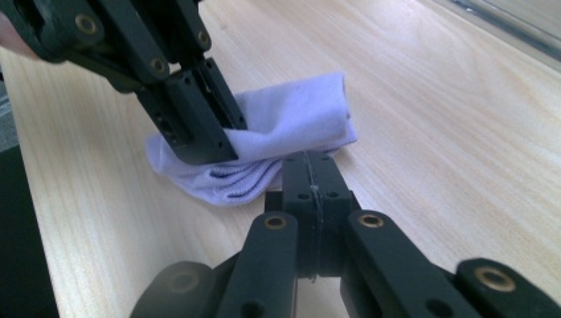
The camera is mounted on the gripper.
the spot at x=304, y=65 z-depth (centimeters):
17.8
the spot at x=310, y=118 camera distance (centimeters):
11.0
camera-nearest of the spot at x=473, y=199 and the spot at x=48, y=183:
spot at x=473, y=199
